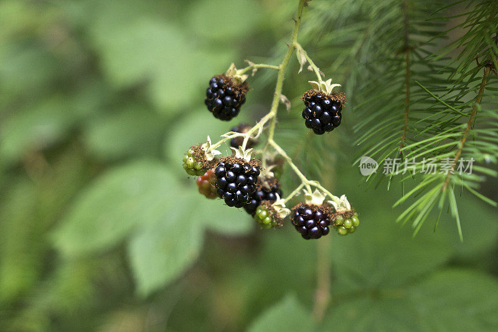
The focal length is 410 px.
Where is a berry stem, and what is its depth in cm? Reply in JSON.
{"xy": [291, 164], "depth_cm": 17.8}
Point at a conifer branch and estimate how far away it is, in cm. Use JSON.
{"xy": [469, 126], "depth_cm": 14.8}
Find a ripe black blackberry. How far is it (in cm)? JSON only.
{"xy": [236, 180], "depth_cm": 16.2}
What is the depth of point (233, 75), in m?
0.192
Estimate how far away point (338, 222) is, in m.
0.165
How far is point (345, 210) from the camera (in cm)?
17.0
